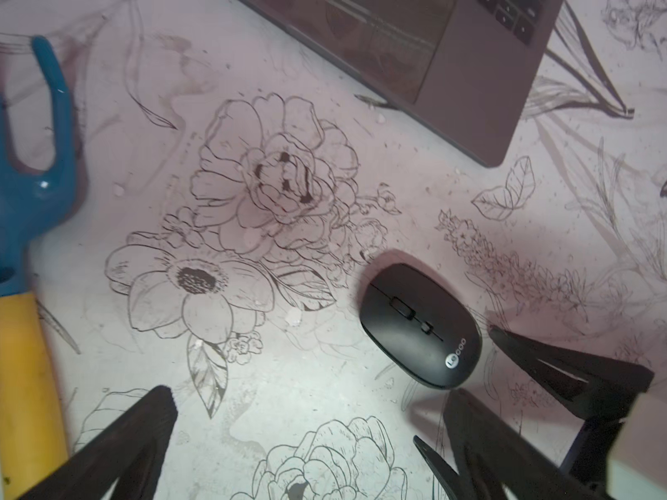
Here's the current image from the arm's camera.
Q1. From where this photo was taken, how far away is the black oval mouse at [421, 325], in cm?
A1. Approx. 19cm

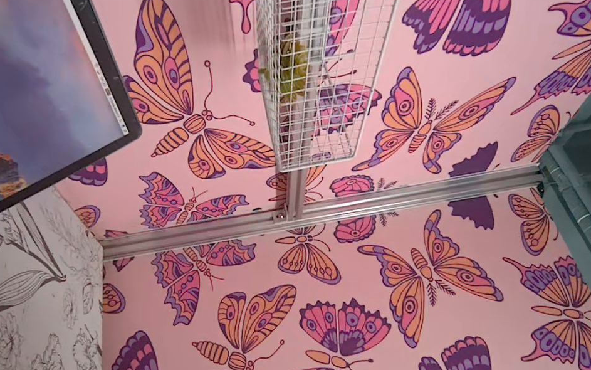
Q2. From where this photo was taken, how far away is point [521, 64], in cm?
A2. Approx. 72cm

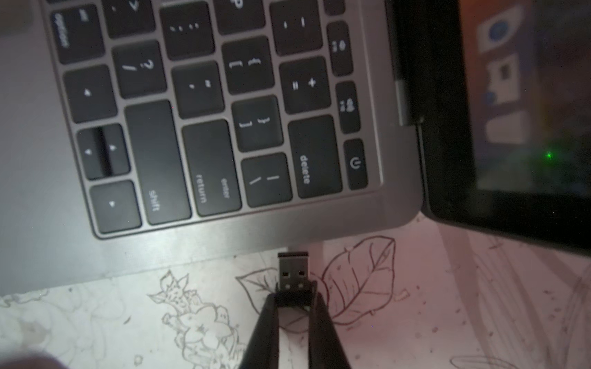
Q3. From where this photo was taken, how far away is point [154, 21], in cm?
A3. Approx. 8cm

